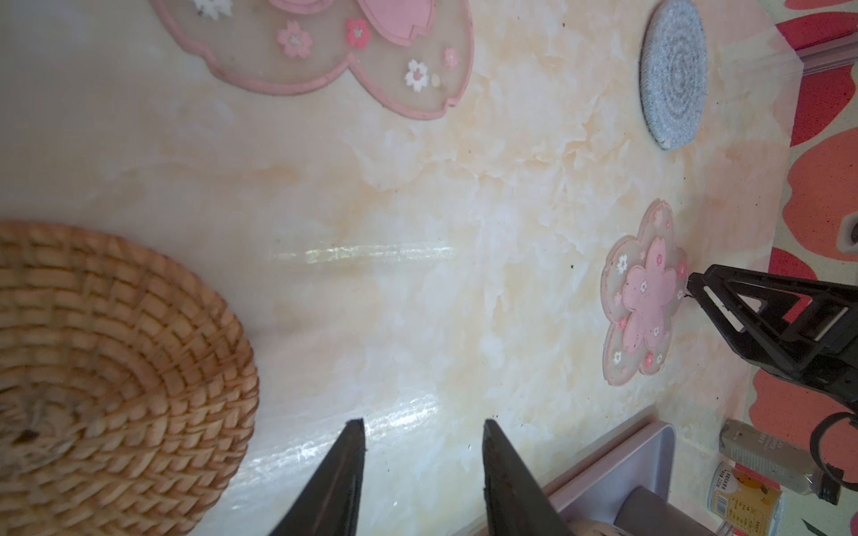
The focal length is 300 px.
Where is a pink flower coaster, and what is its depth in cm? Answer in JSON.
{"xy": [645, 274], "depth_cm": 26.2}
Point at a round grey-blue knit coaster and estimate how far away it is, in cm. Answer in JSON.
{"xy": [675, 69], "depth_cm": 23.5}
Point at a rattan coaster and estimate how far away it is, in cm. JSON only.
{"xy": [129, 382], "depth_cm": 9.0}
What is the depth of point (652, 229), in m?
0.261
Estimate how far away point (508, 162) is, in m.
0.166
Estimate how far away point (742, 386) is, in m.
0.483
